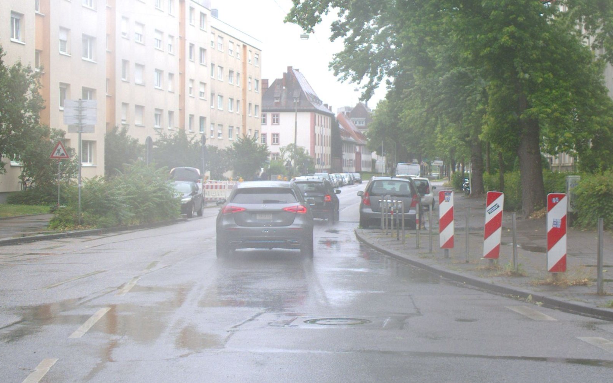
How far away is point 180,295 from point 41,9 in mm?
40289

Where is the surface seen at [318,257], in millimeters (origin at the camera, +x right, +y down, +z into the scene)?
(208, 1152, 23065)

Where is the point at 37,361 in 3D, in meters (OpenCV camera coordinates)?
(-2.12, 1.33, 10.33)

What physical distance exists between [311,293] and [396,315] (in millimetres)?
1528

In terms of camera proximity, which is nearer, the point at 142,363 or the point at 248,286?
the point at 142,363

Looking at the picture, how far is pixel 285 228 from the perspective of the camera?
22.9 m

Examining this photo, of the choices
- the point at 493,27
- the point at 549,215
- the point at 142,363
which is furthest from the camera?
the point at 493,27

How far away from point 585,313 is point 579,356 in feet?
1.79

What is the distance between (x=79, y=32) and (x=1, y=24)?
10.3 meters

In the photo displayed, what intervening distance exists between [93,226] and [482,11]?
13.9m

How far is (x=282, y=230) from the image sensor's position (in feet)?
75.3

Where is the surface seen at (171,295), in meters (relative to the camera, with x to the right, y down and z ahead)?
(-2.35, 1.79, 22.83)

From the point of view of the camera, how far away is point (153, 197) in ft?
146

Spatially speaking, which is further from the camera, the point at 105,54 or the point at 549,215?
the point at 105,54

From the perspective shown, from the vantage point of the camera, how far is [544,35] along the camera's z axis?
39475 millimetres

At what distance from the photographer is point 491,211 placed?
19.9 m

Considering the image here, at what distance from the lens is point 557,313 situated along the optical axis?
16764mm

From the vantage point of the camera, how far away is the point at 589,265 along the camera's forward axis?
16741mm

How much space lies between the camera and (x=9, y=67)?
57.0 meters

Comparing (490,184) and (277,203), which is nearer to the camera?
(490,184)

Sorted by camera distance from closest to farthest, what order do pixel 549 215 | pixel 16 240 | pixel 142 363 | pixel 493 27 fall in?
1. pixel 142 363
2. pixel 549 215
3. pixel 16 240
4. pixel 493 27

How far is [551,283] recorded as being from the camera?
1682cm

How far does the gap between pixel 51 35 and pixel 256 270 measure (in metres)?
42.3
